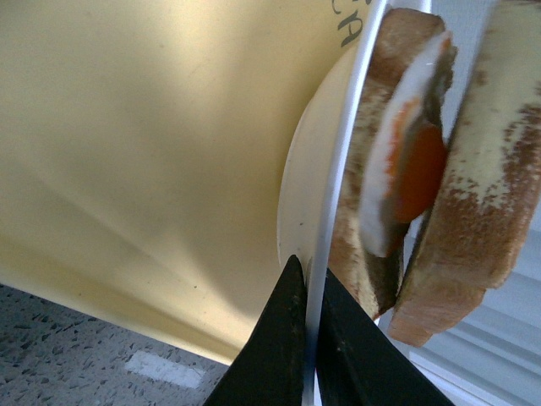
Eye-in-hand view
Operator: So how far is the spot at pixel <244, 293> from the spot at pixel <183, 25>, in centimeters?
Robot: 10.8 cm
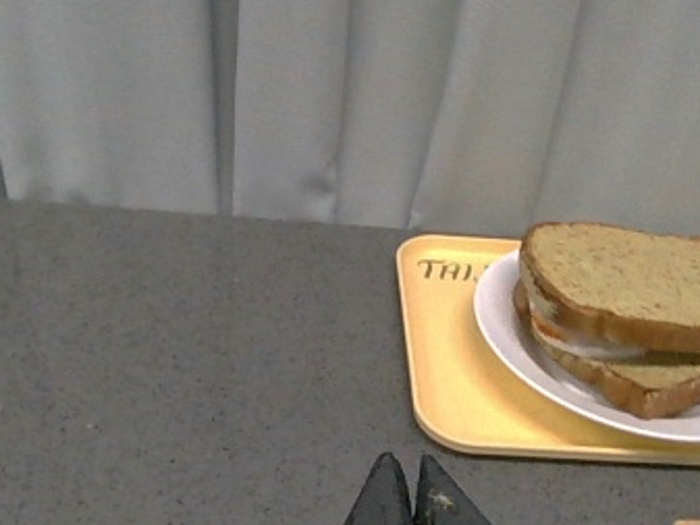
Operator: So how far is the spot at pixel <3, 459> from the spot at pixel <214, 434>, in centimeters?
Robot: 11.4 cm
